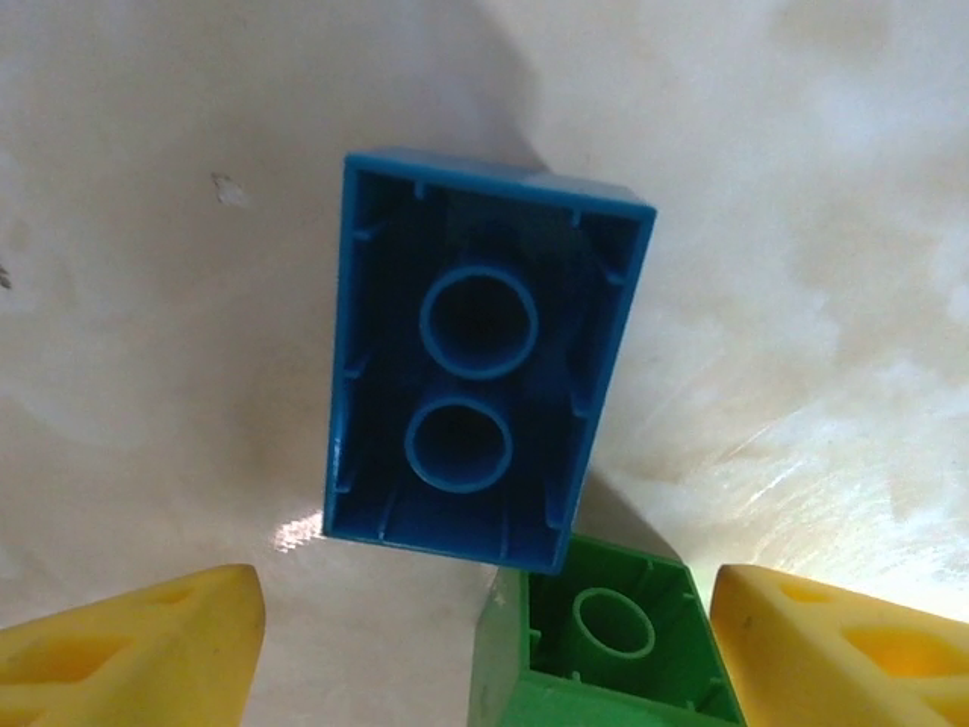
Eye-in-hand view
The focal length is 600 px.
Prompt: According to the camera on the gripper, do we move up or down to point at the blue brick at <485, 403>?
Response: up

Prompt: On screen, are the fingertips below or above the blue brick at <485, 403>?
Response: below

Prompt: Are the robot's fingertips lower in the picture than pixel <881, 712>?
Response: no

